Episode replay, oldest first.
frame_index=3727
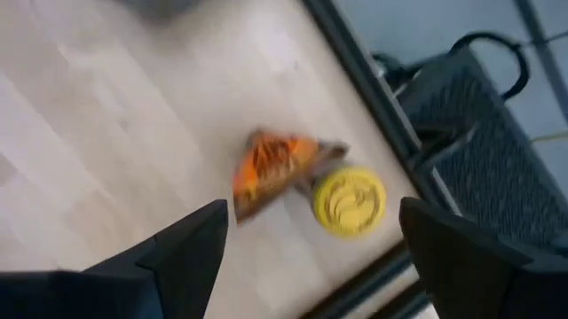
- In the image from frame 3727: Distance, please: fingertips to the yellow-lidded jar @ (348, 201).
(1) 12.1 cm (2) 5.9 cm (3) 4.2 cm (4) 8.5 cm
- (4) 8.5 cm
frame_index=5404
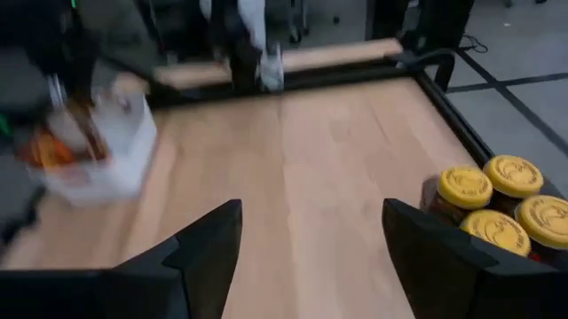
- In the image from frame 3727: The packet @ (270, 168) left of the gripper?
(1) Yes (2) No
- (1) Yes
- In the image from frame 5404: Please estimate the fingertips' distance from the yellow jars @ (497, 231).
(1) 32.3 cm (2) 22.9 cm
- (2) 22.9 cm
